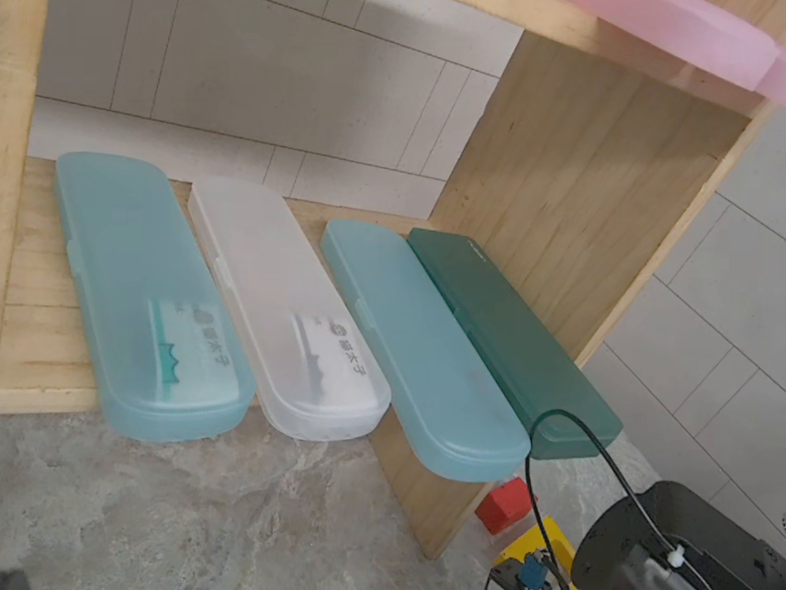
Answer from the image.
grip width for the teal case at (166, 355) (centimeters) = 7.0
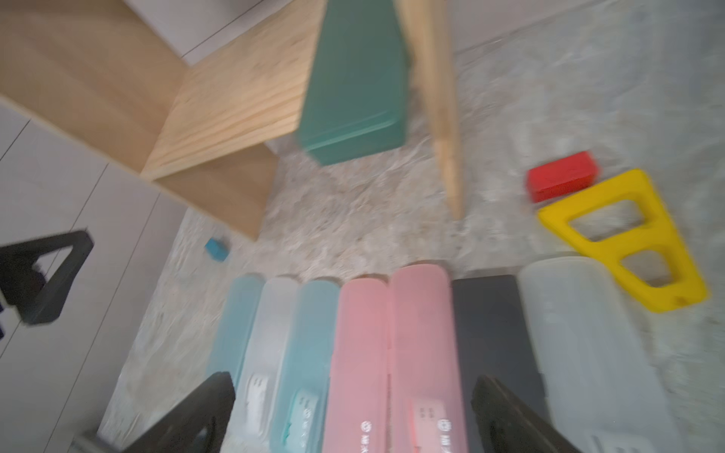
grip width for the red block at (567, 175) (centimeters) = 3.8
